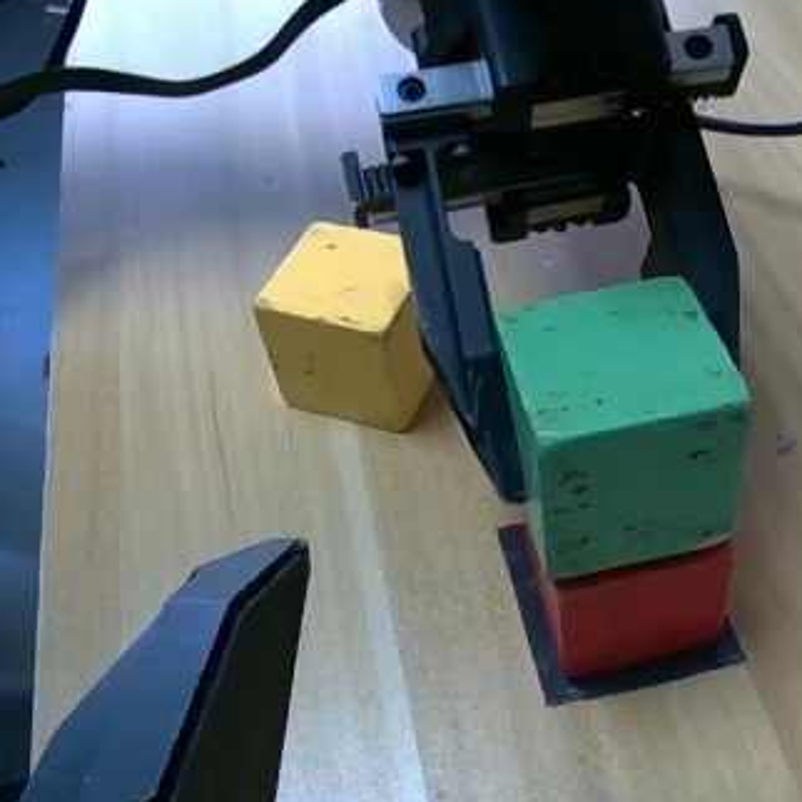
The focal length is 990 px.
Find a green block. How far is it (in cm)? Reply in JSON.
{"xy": [631, 399], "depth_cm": 17.5}
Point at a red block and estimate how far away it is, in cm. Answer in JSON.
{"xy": [613, 618], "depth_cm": 21.5}
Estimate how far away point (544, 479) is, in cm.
17.6
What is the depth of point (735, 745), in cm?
22.2
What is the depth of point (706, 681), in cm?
23.2
